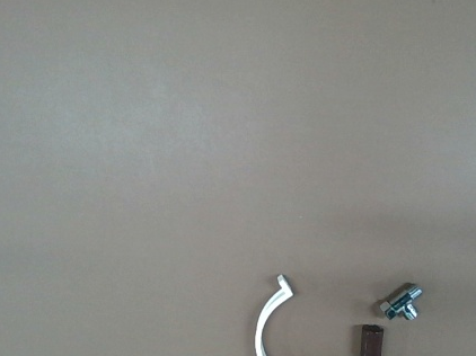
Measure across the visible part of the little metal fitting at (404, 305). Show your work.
Actual span ≈ 5.8 cm
Opposite edges: (389, 318), (422, 291)
Span in the image = √((422 - 389)² + (318 - 291)²) = 43 px
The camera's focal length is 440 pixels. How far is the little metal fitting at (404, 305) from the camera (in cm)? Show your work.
Distance = focal length × actual span / span in the image = 440 × 5.8 / 43 = 59.3 cm
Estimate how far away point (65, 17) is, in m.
0.53
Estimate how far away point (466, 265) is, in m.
0.60
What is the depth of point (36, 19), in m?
0.53
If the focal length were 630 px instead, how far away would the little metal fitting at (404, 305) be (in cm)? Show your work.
Distance = focal length × actual span / span in the image = 630 × 5.8 / 43 = 85.0 cm
